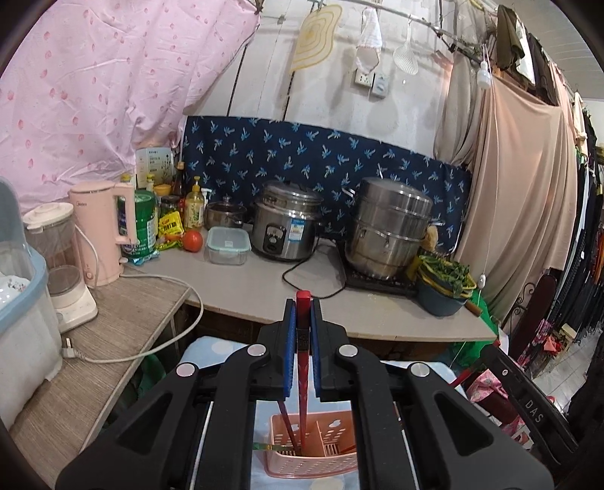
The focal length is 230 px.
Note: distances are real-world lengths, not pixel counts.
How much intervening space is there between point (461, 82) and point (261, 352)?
4.619ft

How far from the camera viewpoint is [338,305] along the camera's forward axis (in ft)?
2.153

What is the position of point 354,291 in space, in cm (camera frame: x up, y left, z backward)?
(-15.8, -17.3, -75.2)

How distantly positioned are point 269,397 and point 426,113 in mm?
1355

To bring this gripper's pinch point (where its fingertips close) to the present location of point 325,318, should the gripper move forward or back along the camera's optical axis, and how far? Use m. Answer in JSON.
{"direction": "forward", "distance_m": 0.463}

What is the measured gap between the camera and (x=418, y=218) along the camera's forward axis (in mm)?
678

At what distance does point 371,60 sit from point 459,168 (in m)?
0.687

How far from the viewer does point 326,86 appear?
0.938m

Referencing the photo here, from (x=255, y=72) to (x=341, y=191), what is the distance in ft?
2.465

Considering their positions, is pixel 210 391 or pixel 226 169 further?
pixel 226 169

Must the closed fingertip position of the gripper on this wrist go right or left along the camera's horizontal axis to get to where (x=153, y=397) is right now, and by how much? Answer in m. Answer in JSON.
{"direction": "left", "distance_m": 0.044}

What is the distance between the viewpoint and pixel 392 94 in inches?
37.05

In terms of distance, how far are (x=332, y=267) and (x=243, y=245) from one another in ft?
1.149

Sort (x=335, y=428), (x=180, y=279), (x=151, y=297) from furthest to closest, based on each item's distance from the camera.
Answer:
(x=180, y=279) → (x=151, y=297) → (x=335, y=428)

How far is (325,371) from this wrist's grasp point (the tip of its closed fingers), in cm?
6.1

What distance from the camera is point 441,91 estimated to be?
910 mm

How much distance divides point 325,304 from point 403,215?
1.189ft

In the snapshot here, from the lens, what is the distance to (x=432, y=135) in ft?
3.319

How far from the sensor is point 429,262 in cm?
73.2

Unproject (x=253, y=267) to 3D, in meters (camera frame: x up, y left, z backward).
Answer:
(-0.075, 0.165, -0.759)

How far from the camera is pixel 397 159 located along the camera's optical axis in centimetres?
95.0

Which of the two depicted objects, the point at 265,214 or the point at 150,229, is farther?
the point at 265,214

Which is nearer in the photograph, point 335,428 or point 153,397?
point 153,397

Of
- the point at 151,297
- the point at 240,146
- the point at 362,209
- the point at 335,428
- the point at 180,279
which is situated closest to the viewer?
the point at 335,428

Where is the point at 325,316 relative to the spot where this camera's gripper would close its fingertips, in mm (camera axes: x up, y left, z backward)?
(-158, -61, -469)

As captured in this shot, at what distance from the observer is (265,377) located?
68 millimetres

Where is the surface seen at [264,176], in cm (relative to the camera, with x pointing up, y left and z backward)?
(30.5, 17.3, -100.9)
